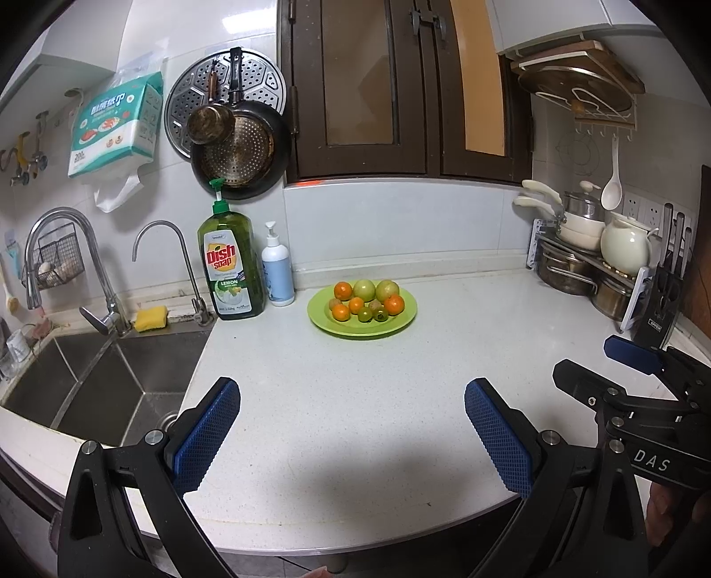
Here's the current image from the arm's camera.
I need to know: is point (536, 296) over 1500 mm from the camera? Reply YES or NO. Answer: NO
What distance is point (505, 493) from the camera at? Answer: 211 mm from the camera.
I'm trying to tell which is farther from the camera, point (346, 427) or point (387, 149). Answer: Point (387, 149) is deeper.
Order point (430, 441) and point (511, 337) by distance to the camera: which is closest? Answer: Point (430, 441) sits closer.
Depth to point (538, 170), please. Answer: I'd estimate 659 mm.
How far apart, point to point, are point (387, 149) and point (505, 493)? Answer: I'd say 735 mm.
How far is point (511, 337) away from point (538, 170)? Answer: That's roughly 614 mm.
